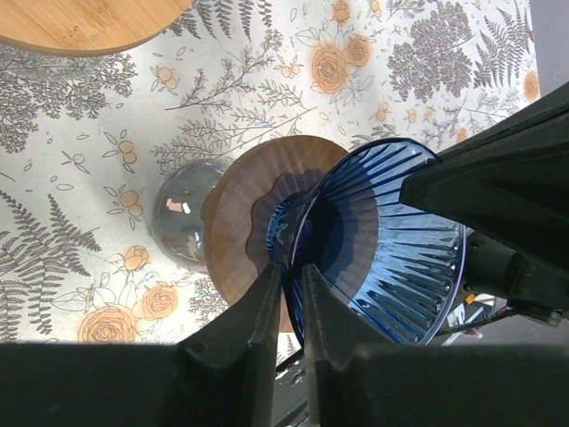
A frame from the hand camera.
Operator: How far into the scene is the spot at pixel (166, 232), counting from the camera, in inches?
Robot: 12 in
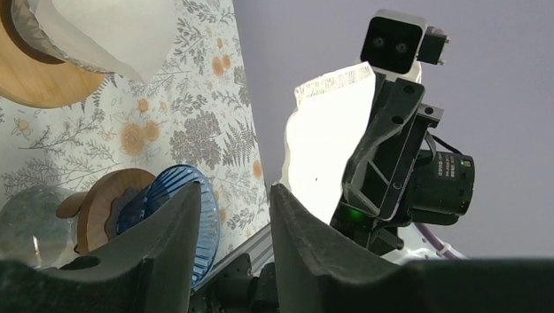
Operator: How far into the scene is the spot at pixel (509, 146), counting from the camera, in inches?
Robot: 29 in
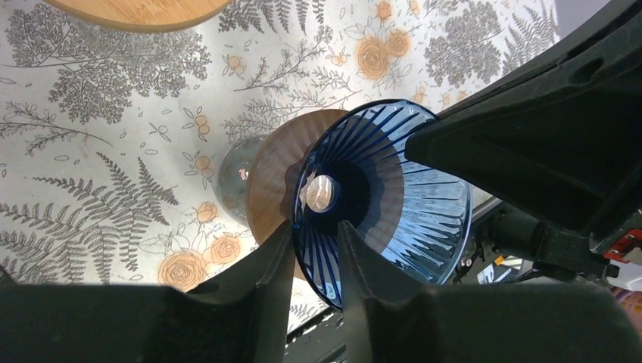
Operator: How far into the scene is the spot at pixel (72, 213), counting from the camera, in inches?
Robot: 10 in
